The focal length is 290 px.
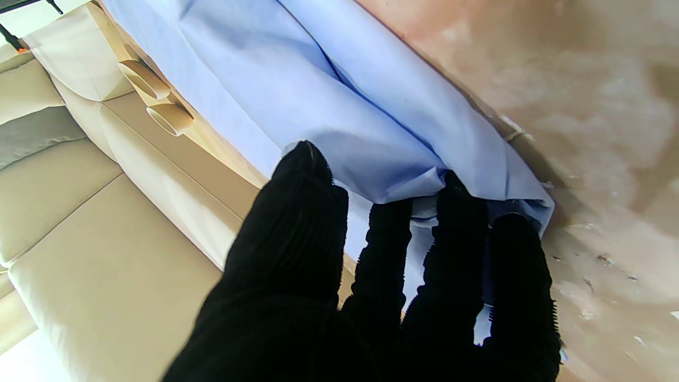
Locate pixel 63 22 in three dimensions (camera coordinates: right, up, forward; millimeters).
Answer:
(-750, 464, 758)

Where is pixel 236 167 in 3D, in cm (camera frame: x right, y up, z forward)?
(-20.5, 5.5, 55.3)

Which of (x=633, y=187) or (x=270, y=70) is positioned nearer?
(x=633, y=187)

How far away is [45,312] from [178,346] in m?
0.211

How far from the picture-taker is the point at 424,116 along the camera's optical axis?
0.368 feet

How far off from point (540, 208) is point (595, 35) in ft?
0.192

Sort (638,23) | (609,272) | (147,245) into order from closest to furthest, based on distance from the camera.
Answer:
1. (638,23)
2. (609,272)
3. (147,245)

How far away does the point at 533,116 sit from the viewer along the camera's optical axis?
0.094 metres

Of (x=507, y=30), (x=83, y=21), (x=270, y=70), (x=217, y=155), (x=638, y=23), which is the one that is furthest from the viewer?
(x=83, y=21)

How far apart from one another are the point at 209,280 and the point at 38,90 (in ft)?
2.215

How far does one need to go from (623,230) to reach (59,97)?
3.203ft

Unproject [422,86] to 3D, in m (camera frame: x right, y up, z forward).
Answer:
(0.030, 0.041, 0.109)

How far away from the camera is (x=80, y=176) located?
0.555 meters

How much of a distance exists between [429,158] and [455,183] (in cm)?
1.4

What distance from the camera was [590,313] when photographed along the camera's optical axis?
0.129 m

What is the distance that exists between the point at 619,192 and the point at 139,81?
0.863 metres

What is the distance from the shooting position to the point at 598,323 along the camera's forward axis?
129 millimetres

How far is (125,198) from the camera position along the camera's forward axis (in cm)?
53.3

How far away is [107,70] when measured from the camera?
0.688 meters

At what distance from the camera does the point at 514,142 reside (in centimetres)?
10.6

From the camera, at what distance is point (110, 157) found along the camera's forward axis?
58.6 cm

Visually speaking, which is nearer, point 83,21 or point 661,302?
point 661,302

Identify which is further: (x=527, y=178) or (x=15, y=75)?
(x=15, y=75)
